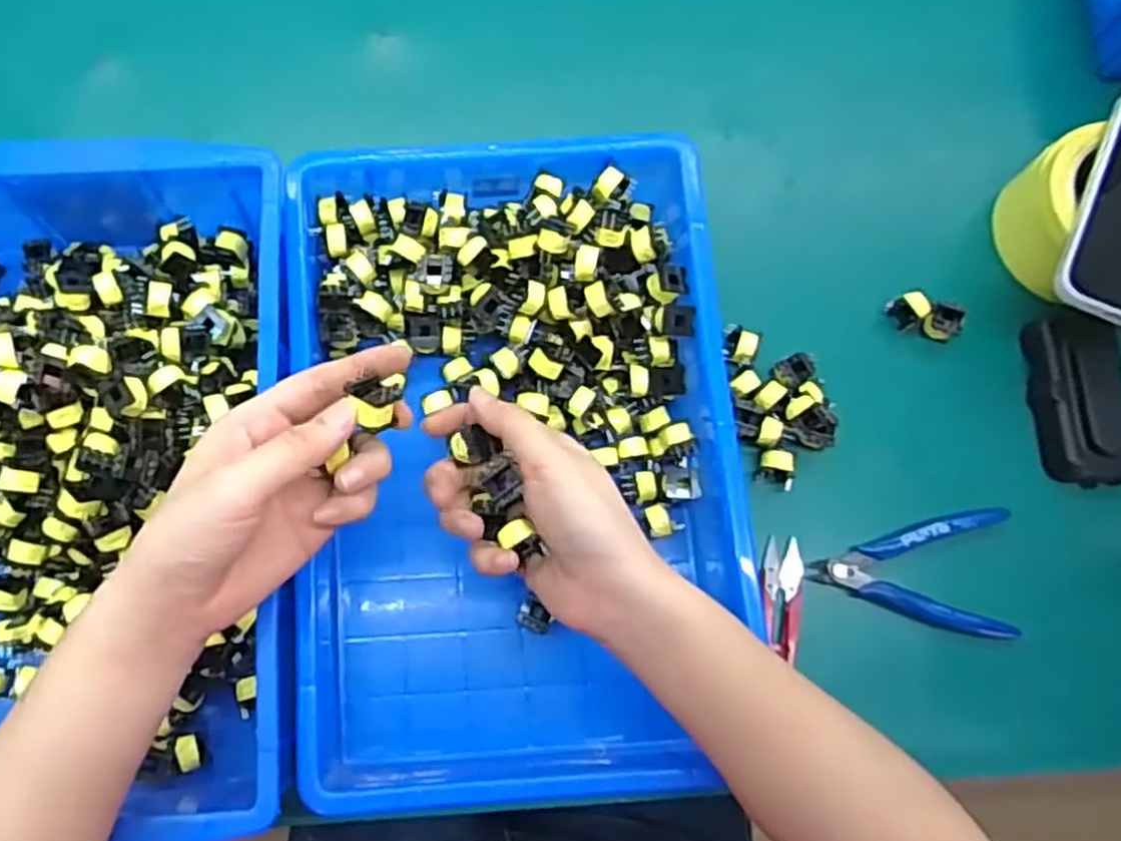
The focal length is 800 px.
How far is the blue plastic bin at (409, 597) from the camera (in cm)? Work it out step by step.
Edge pixels: (529, 141), (529, 804)
True size across the line of sight ≈ 37.9 cm
Size in pixels = 804 − 141 = 663 px
Depth = focal length × true size ÷ size in pixels = 800 × 37.9 ÷ 663 = 45.7 cm
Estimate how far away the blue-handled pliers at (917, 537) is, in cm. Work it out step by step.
Edge pixels: (807, 565), (1019, 636)
True size across the line of sight ≈ 13.3 cm
Size in pixels = √((1019 − 807)² + (636 − 565)²) = 224 px
Depth = focal length × true size ÷ size in pixels = 800 × 13.3 ÷ 224 = 47.5 cm
